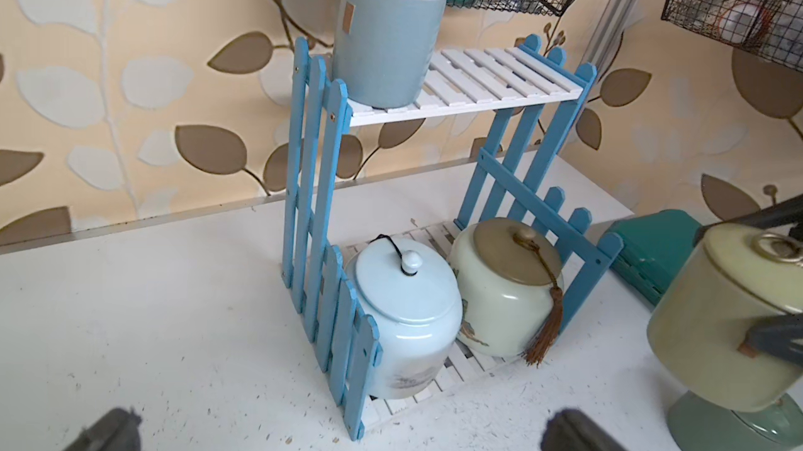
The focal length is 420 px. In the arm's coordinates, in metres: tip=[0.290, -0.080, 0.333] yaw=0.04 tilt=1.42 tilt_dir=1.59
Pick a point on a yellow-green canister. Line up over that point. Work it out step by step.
Yellow-green canister: pixel (725, 311)
Where the gripper would land: below the image
Gap right in the image ~ 0.239 m
Gap up in the image ~ 0.119 m
Image right, in the arm's axes = (cos(yaw), sin(yaw)) = (cos(0.04), sin(0.04)) = (0.999, 0.040)
Image up, in the arm's axes = (-sin(yaw), cos(yaw)) = (-0.040, 0.999)
Move = gap right * image right + gap up * image up = 0.239 * (0.999, 0.040) + 0.119 * (-0.040, 0.999) = (0.234, 0.128) m
New position = tip + move = (0.290, -0.080) + (0.234, 0.128) = (0.524, 0.048) m
Length of the move = sqrt(0.234**2 + 0.128**2) = 0.267 m
Lined up to begin with (within 0.02 m)? 0.267 >= 0.02, so no
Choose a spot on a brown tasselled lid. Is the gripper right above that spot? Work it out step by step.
Brown tasselled lid: pixel (510, 251)
Where the gripper would land: below the image
Gap right in the image ~ 0.204 m
Gap up in the image ~ 0.287 m
Image right, in the arm's axes = (cos(yaw), sin(yaw)) = (cos(0.04), sin(0.04)) = (0.999, 0.040)
Image up, in the arm's axes = (-sin(yaw), cos(yaw)) = (-0.040, 0.999)
Move = gap right * image right + gap up * image up = 0.204 * (0.999, 0.040) + 0.287 * (-0.040, 0.999) = (0.192, 0.295) m
New position = tip + move = (0.290, -0.080) + (0.192, 0.295) = (0.482, 0.215) m
Length of the move = sqrt(0.192**2 + 0.295**2) = 0.352 m
Lined up (within 0.02 m)? 0.352 >= 0.02, so no
